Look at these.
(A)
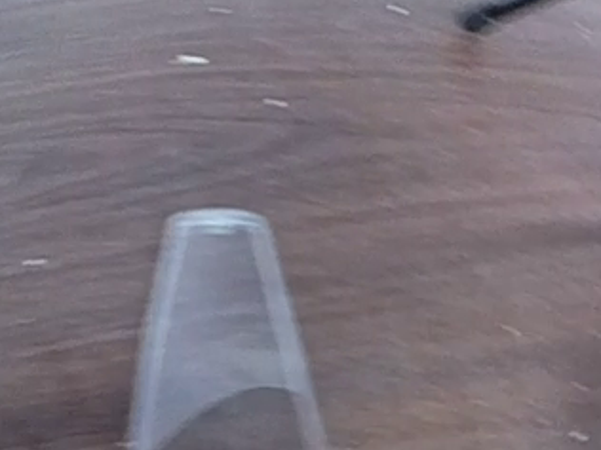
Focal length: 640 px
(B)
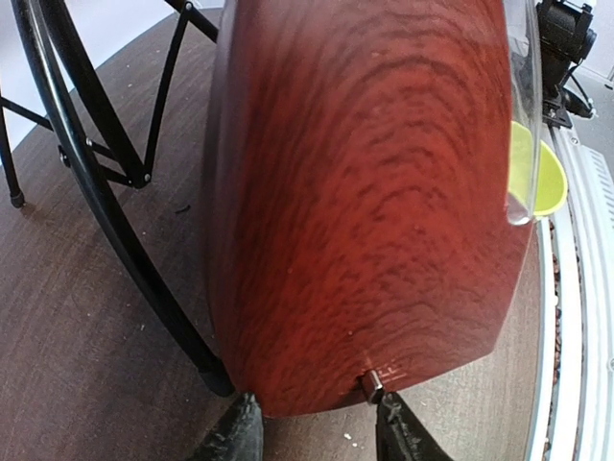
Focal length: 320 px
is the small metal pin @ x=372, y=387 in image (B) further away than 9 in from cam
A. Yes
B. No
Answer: B
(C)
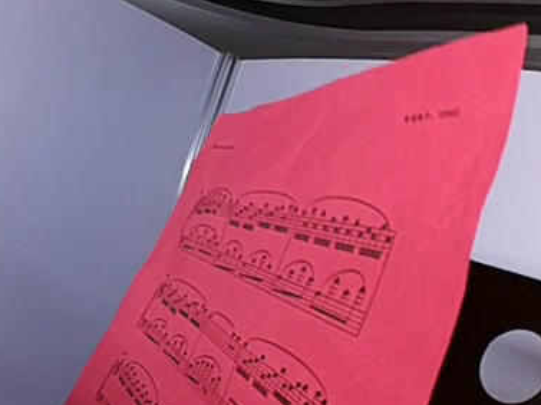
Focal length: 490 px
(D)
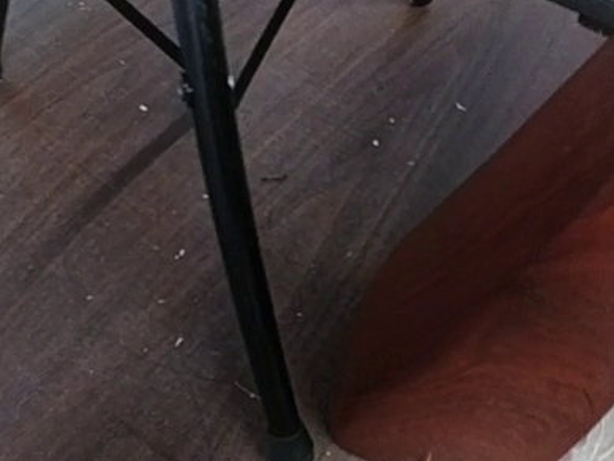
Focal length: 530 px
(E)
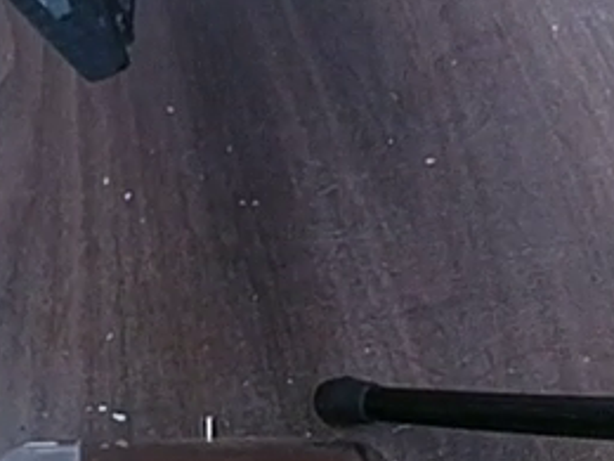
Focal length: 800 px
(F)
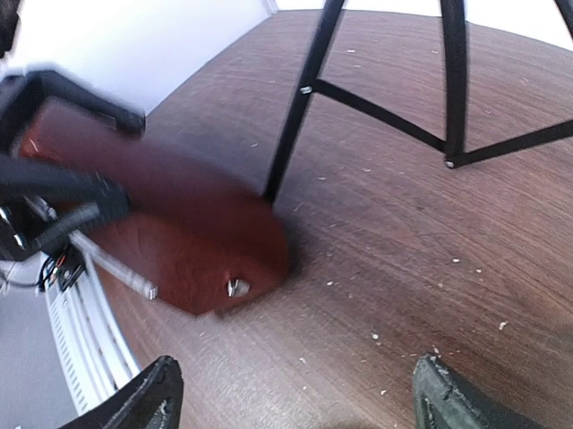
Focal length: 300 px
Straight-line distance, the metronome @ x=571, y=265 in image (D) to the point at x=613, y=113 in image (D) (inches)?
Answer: 1.2 in
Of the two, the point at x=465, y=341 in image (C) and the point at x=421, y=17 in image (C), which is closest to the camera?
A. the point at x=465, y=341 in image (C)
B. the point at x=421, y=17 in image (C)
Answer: A
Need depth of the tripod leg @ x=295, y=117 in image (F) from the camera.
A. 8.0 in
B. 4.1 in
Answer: A
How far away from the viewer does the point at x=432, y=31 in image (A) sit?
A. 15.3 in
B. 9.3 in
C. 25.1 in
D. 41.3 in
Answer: A
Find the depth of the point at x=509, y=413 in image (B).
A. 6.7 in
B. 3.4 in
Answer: A
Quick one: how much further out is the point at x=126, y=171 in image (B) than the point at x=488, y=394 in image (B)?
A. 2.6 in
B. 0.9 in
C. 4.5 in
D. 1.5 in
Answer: A
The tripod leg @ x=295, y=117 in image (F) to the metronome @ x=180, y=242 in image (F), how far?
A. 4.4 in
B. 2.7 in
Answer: A
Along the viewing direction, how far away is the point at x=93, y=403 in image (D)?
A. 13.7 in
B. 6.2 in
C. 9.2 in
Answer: C
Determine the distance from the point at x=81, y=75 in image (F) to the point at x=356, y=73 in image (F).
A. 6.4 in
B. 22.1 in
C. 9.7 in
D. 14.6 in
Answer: B
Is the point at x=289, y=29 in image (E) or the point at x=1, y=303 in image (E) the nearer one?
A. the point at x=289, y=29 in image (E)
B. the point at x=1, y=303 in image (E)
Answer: B
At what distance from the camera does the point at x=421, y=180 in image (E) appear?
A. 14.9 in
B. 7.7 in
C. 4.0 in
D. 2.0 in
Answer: A
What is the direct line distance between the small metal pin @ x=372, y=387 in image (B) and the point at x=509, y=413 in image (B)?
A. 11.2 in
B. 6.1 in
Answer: B
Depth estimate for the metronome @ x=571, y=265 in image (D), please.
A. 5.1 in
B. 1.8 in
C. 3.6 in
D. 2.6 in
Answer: C
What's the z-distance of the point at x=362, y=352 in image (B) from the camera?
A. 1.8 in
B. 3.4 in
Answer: B
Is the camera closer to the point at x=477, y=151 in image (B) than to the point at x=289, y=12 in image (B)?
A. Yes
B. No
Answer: B
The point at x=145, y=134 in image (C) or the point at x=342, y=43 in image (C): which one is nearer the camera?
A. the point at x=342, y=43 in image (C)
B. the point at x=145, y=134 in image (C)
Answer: B
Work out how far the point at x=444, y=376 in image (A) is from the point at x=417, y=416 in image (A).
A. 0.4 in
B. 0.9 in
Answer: B
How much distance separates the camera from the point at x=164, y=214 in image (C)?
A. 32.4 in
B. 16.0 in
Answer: A
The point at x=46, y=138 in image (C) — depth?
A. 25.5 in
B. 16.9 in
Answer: A
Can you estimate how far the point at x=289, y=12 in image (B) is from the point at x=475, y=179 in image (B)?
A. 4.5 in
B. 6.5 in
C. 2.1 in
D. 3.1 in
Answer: C
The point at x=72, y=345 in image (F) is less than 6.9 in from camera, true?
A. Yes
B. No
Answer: B
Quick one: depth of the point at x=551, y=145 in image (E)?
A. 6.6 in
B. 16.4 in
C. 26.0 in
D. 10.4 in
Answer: B
